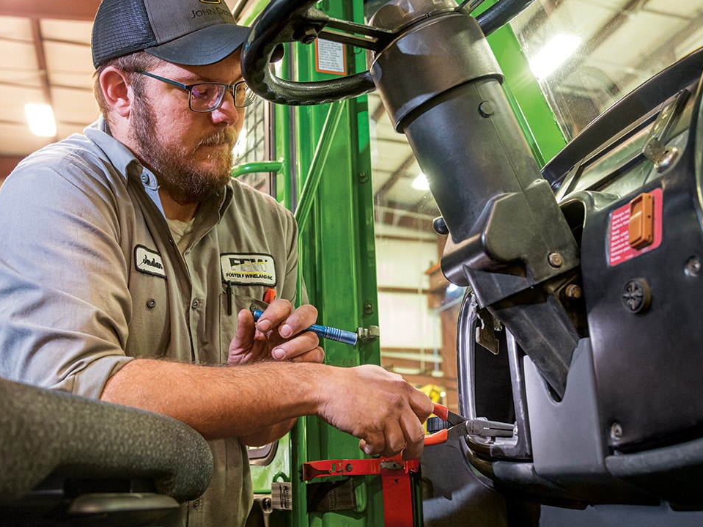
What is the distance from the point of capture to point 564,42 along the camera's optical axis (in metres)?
1.64

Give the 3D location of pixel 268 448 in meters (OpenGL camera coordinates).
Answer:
(-0.24, -0.54, -1.93)

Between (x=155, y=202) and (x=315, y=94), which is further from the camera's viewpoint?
(x=155, y=202)

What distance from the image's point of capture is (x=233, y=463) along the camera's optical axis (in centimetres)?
146

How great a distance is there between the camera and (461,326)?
46.6 inches

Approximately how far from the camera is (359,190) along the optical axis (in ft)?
6.13

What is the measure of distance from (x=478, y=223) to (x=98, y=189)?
0.83 m

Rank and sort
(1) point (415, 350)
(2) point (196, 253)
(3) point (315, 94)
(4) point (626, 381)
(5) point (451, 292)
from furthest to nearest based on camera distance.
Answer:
(1) point (415, 350) > (5) point (451, 292) > (2) point (196, 253) > (3) point (315, 94) > (4) point (626, 381)

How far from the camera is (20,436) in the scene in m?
0.36

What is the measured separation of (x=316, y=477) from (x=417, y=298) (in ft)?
3.31

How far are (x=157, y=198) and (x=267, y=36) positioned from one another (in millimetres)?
693

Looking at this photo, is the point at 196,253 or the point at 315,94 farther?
the point at 196,253

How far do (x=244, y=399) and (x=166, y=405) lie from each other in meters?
0.12

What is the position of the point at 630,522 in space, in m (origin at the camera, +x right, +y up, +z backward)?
(0.36, -0.33, -0.85)

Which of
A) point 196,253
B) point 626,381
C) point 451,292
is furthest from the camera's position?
point 451,292

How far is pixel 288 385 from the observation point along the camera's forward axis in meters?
1.09

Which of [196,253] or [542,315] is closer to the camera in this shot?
[542,315]

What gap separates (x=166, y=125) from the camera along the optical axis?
4.99 ft

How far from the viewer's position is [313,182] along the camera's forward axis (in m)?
1.84

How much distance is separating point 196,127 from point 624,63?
100 cm

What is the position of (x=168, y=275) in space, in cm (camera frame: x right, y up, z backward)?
(-38, -2, -139)

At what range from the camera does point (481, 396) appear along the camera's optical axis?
1.15 meters

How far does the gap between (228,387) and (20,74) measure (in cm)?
760
